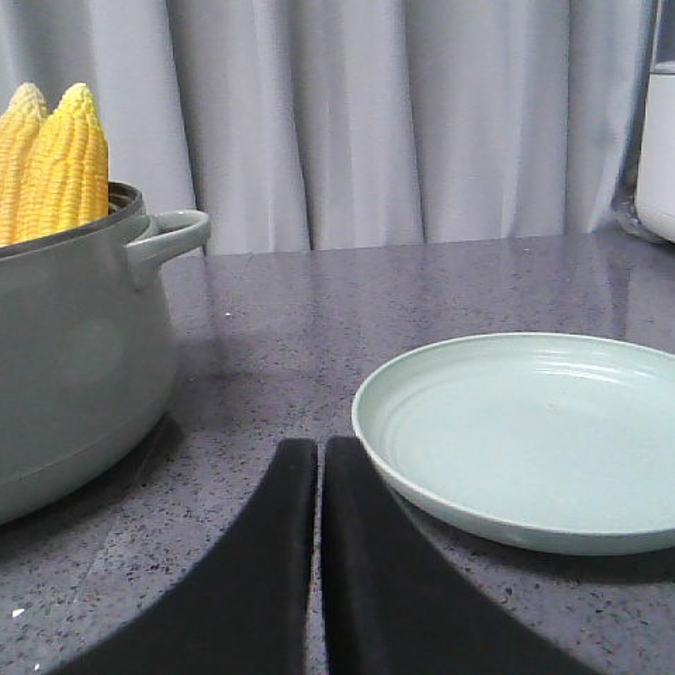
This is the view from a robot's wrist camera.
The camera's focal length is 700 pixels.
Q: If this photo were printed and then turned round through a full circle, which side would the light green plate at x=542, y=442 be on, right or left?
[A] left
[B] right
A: B
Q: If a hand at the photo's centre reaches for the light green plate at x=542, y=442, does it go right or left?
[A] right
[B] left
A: A
